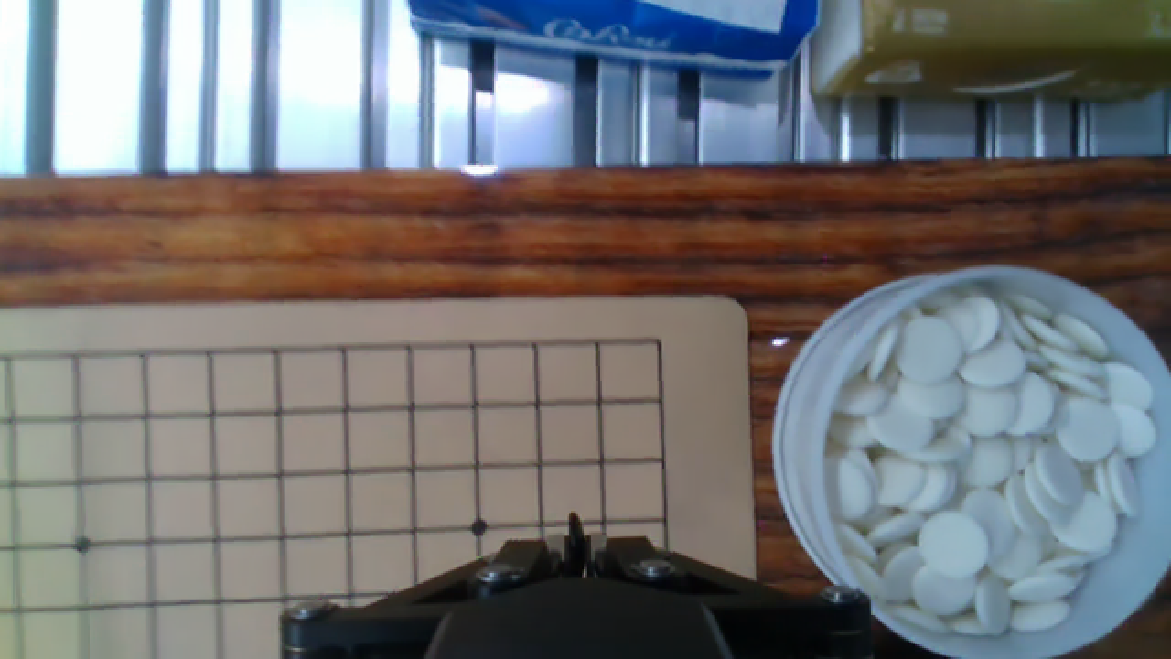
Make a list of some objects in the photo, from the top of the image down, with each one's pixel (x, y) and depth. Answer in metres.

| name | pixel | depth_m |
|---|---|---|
| white round game piece | [1087, 339] | 0.287 |
| white round game piece | [930, 350] | 0.273 |
| white round game piece | [1001, 363] | 0.273 |
| white round game piece | [1124, 383] | 0.283 |
| white round game piece | [1036, 396] | 0.271 |
| white round game piece | [943, 399] | 0.273 |
| white round game piece | [987, 412] | 0.274 |
| white round game piece | [895, 427] | 0.273 |
| white round game piece | [1087, 429] | 0.283 |
| white round game piece | [1137, 436] | 0.284 |
| white round game piece | [990, 462] | 0.279 |
| white round game piece | [1058, 473] | 0.278 |
| white round game piece | [1093, 526] | 0.280 |
| white round game piece | [952, 544] | 0.272 |
| white plastic bowl | [1124, 579] | 0.281 |
| white round game piece | [1047, 586] | 0.279 |
| white round game piece | [937, 594] | 0.278 |
| white round game piece | [992, 603] | 0.278 |
| white round game piece | [1047, 615] | 0.282 |

